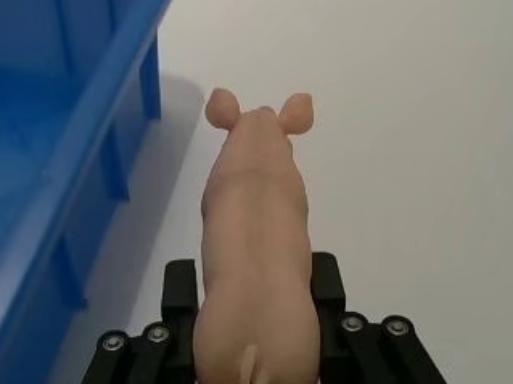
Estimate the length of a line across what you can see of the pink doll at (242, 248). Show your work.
Actual span ≈ 2.7 cm
Edges: (201, 248), (311, 248)
Apparent span = 311 − 201 = 110 px
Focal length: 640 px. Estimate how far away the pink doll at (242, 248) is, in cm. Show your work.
Distance = focal length × actual span / apparent span = 640 × 2.7 / 110 = 15.7 cm
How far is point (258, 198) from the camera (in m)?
0.157
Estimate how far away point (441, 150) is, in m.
0.276
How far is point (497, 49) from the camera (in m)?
0.329
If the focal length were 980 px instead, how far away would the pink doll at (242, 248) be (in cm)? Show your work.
Distance = focal length × actual span / apparent span = 980 × 2.7 / 110 = 24.1 cm
